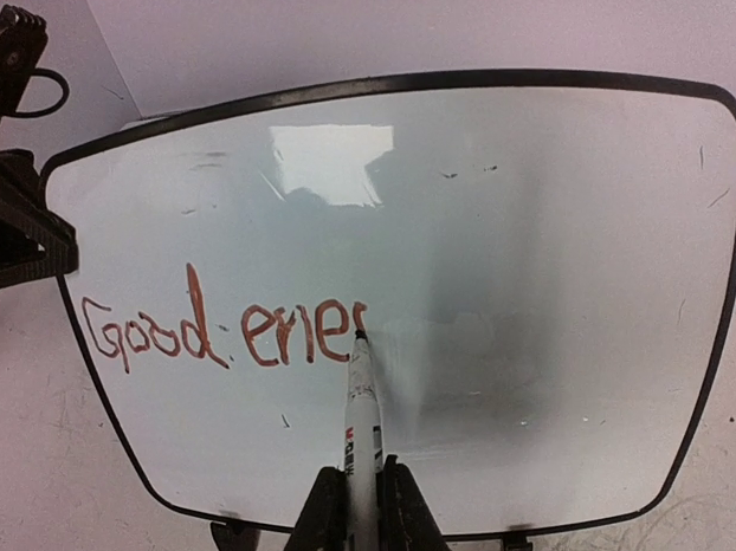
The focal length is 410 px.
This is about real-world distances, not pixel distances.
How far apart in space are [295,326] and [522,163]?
0.317 feet

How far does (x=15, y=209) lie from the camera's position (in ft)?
0.44

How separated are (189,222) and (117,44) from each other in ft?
2.60

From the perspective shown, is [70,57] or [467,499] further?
[70,57]

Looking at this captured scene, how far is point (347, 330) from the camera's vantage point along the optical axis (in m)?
0.14

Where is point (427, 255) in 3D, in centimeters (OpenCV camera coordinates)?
(1.9, -0.6, 13.2)

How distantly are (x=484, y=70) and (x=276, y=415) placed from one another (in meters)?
0.15

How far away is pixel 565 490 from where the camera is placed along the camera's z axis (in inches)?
6.21

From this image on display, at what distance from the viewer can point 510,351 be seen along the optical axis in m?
0.14

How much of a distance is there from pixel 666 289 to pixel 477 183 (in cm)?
8.3

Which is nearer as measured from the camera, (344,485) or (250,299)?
(344,485)

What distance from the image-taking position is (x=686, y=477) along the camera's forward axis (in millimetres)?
181

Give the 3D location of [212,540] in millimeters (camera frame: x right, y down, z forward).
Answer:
(-100, 172, 212)

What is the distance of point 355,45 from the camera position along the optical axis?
541 millimetres

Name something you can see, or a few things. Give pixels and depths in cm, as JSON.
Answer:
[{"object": "white marker", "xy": [363, 408], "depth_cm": 11.0}]

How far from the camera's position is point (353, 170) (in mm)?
126

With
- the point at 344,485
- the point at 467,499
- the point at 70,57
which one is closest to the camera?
the point at 344,485

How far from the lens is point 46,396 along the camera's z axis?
30.1 cm
